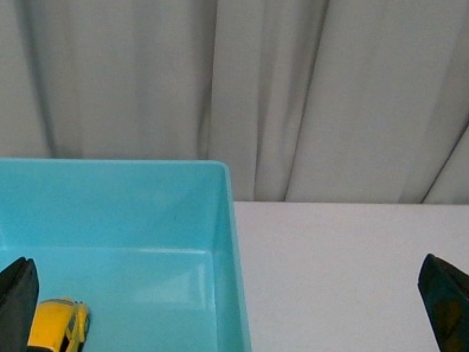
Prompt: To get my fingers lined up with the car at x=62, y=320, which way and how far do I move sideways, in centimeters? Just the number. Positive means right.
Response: -9.4

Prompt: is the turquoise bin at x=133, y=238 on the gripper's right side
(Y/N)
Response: N.

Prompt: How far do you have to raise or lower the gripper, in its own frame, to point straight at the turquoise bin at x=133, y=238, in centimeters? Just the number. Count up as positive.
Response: -22.8

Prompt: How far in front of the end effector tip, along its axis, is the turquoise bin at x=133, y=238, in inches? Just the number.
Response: 11.3

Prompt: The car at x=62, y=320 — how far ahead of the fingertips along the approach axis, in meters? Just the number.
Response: 0.164

